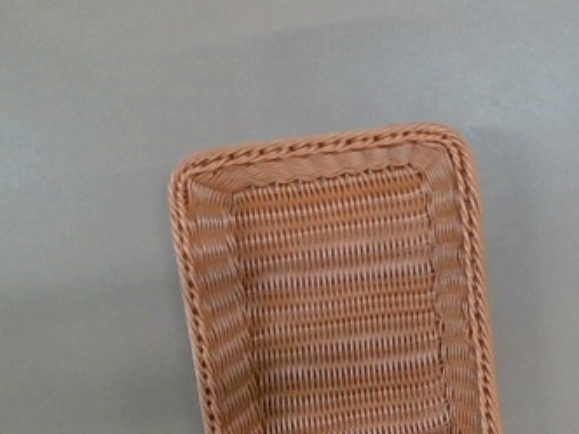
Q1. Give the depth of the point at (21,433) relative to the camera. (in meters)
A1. 0.665m

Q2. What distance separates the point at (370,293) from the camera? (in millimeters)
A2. 593mm

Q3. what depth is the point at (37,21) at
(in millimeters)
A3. 633mm

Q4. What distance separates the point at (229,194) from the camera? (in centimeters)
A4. 60.2cm

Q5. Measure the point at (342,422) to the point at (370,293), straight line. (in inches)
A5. 4.9in

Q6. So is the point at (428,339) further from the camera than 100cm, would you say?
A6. no

